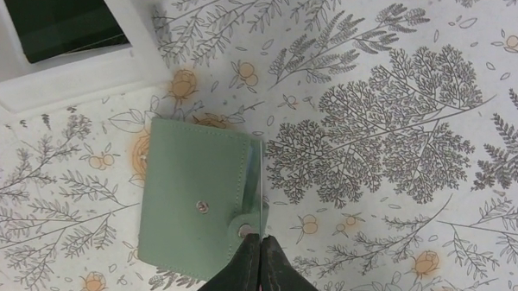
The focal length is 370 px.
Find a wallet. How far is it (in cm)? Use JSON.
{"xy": [202, 207], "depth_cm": 24.7}
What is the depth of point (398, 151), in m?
0.262
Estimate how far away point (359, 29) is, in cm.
24.4
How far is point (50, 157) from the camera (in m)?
0.275
